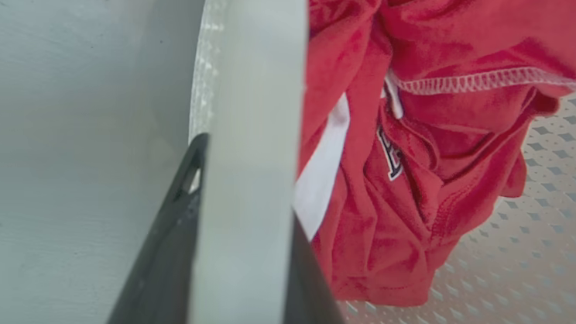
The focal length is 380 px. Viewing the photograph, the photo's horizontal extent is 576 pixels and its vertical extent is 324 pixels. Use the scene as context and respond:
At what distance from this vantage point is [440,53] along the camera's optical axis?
16.2 cm

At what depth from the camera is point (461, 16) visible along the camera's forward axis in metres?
0.153

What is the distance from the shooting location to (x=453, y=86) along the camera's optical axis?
0.564 ft

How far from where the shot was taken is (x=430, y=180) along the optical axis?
0.195 meters

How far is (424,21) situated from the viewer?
0.516ft

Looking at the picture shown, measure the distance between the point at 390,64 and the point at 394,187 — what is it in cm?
5.8

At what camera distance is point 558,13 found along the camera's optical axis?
0.157 meters

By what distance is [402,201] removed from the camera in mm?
195

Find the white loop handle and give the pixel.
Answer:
[261,30]

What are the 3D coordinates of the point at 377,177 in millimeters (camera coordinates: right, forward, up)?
(42, 193, -7)

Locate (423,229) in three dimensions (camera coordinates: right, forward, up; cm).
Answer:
(6.5, 20.1, -3.2)

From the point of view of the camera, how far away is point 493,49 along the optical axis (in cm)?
15.8

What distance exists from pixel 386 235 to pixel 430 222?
0.077 ft
